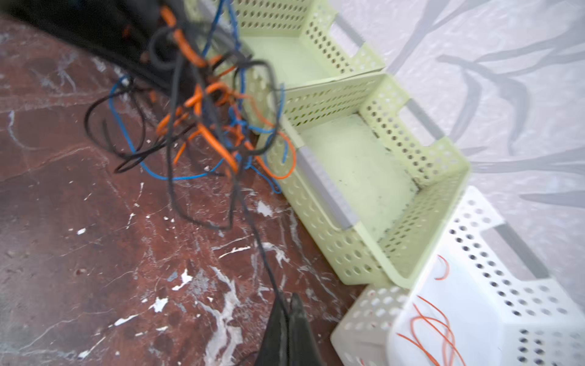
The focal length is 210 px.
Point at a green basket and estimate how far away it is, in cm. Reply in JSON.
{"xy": [372, 189], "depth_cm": 33.2}
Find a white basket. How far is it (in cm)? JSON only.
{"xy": [516, 322], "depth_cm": 30.4}
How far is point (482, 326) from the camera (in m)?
0.29
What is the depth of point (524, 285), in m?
0.29
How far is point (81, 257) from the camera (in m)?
0.16
